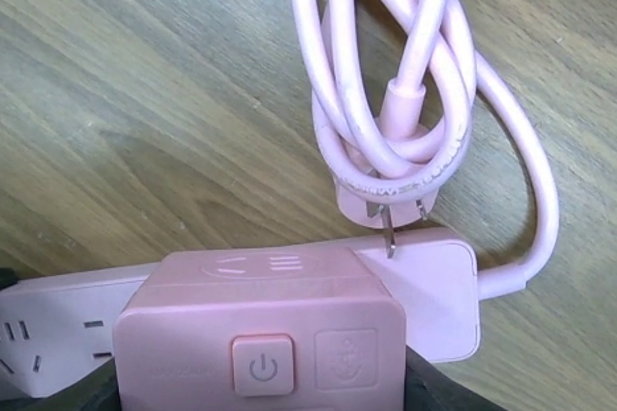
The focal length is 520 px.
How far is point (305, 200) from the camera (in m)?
0.20
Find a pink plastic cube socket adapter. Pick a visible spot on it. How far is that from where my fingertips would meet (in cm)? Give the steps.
Where the fingertips would meet: pixel (272, 347), depth ≈ 14.9 cm
Pink plastic cube socket adapter: pixel (259, 358), depth ≈ 10.2 cm
Forward = object depth - fingertip depth = 10.2 - 14.9 = -4.7 cm
Right of the fingertips ≈ -0.1 cm
Down from the fingertips ≈ -0.4 cm
Straight-line distance = √(forward² + right² + down²) = √((-4.7)² + (-0.1)² + (-0.4)²) = 4.7 cm
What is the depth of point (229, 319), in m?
0.10
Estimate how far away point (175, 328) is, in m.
0.10
